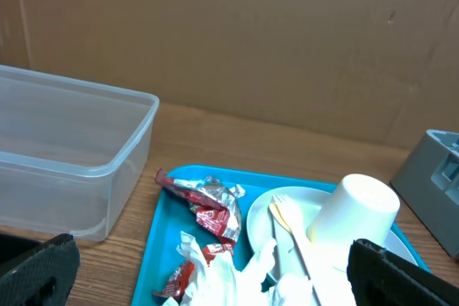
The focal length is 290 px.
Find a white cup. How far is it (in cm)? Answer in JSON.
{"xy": [358, 212], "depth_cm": 27.4}
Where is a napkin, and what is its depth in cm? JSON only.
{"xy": [222, 287], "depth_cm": 20.6}
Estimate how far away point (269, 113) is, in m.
0.61
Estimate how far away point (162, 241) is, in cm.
29.2
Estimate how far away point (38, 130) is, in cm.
41.4
